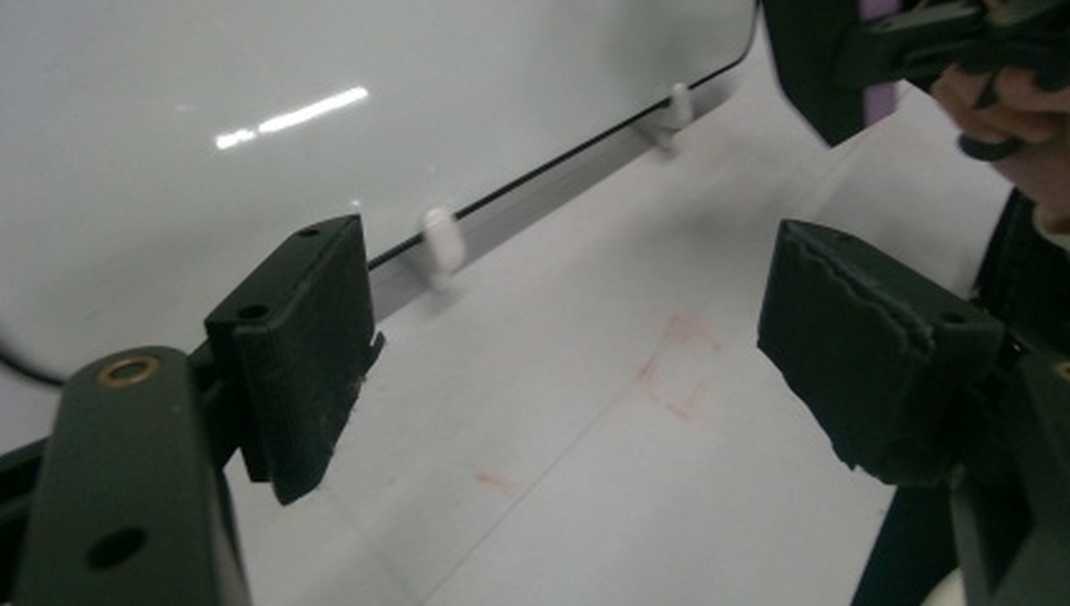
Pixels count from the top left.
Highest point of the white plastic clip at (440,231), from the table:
3.4 cm
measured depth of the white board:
13.2 cm
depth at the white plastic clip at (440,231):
19.1 cm
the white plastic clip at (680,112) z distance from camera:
29.0 cm
